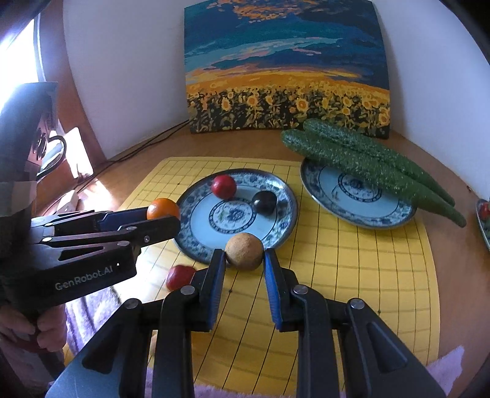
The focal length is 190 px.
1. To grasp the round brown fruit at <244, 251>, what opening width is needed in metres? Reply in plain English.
My estimate is 0.024 m.
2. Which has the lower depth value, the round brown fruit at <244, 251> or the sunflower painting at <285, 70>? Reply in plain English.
That's the round brown fruit.
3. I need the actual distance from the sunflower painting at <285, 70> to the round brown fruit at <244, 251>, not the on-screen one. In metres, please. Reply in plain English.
About 0.393 m, straight-line.
